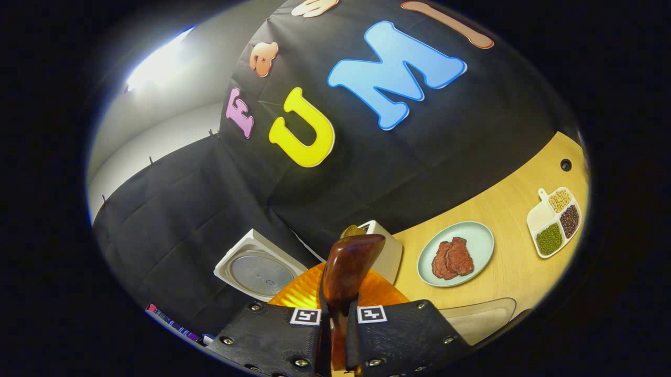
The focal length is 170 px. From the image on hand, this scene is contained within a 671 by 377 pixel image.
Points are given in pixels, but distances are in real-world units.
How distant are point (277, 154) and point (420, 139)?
0.611 meters

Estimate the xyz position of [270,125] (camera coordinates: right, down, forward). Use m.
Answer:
(-0.295, -0.342, 0.666)

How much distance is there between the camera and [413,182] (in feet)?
1.642

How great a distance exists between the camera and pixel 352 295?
8.5 centimetres

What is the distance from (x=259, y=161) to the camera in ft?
2.751

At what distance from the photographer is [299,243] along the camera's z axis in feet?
3.285

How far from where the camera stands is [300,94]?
510 millimetres

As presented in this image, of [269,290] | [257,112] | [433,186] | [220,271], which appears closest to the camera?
[220,271]

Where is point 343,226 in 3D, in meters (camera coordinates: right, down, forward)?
(0.037, 0.183, 0.775)

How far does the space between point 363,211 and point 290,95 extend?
60.3 cm

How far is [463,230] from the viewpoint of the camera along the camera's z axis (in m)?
0.347

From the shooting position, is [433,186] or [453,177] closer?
[453,177]

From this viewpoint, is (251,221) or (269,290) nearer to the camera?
(269,290)

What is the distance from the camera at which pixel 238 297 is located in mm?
773

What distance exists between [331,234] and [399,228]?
1.217 feet

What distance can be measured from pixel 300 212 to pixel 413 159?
0.649 meters

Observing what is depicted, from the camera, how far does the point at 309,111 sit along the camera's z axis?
1.763ft

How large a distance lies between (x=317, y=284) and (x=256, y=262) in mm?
311

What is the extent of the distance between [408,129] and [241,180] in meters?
1.042

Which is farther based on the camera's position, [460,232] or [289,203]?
[289,203]

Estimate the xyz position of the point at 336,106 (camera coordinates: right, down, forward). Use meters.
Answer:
(0.003, -0.316, 0.480)

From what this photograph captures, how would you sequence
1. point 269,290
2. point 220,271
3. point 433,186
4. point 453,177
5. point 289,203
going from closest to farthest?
point 220,271 → point 269,290 → point 453,177 → point 433,186 → point 289,203

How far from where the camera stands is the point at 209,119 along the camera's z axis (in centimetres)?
145.1
